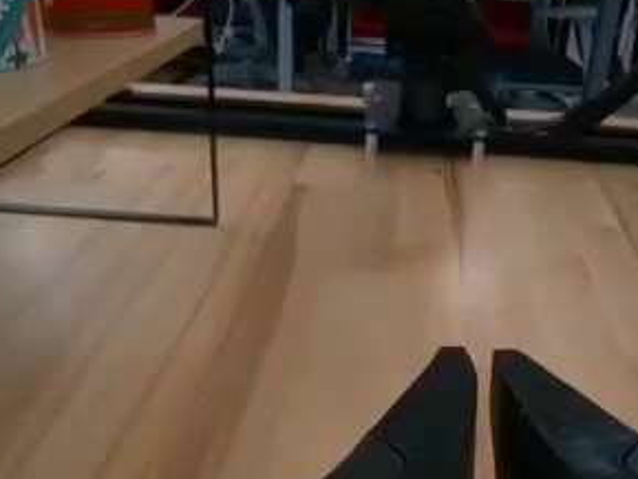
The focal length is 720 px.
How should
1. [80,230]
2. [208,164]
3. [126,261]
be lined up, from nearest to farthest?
[126,261]
[80,230]
[208,164]

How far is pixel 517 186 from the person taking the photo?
0.64 metres

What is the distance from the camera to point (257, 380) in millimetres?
380

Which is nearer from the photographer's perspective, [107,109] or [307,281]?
[307,281]

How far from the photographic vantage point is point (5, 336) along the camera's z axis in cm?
41.9

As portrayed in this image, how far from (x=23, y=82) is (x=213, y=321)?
0.561ft

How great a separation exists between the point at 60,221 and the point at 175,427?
0.26 metres

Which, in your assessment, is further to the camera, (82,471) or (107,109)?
(107,109)

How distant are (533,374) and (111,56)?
33.4 cm

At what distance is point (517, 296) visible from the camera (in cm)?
45.8

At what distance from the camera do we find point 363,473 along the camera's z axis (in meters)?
0.07

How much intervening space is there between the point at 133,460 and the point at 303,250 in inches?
8.72

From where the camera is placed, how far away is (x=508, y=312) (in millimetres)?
441

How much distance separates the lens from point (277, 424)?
347mm

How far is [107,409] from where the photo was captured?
360 mm

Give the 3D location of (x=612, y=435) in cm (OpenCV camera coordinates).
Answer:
(3.1, 2.1, 7.1)

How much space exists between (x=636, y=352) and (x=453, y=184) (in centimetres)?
27.7

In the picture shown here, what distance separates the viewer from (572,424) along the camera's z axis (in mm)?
74

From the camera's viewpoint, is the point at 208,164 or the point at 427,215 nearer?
the point at 427,215

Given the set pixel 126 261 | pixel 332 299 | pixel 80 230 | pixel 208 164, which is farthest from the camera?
pixel 208 164

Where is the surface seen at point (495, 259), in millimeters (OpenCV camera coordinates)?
(129, 14, 509)

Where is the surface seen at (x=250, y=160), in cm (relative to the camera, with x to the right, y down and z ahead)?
(-6.1, -7.4, 69.2)

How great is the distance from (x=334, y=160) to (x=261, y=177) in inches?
3.30
